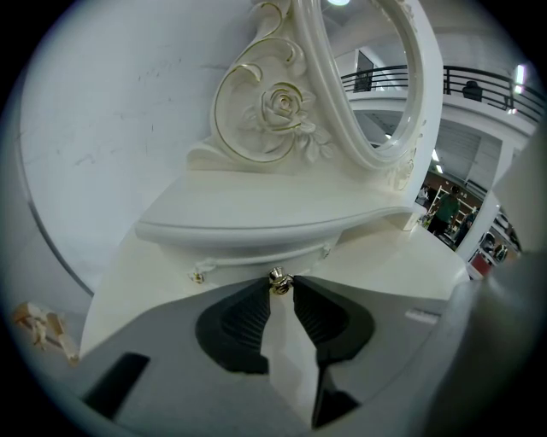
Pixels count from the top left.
Query: how far away is the point at 224,101 from the camera in this shot
In centimeters, please. No need to be exact.
Result: approximately 12 centimetres
Query: Which object lies further away from the lens, the point at 289,101 or the point at 162,236?
Result: the point at 289,101
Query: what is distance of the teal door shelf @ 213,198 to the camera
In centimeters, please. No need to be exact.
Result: no teal door shelf in view
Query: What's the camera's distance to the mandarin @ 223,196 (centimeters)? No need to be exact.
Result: no mandarin in view
Query: From this vantage point, how far off is the raised shelf @ 257,218 (centimeters)? No need to be exact.
Result: approximately 8 centimetres
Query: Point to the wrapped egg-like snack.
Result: not in view
